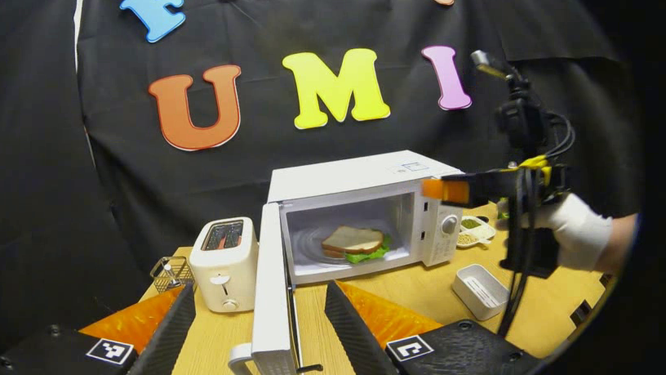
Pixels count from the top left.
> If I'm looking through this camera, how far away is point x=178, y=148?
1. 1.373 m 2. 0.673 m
2. 0.673 m
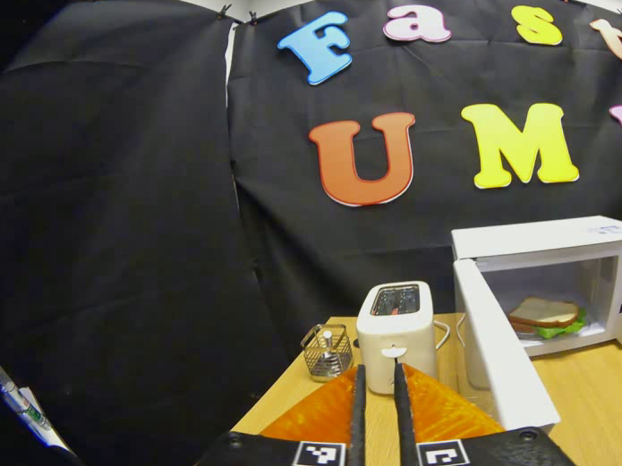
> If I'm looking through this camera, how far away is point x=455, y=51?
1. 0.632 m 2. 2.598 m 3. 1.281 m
1. 0.632 m
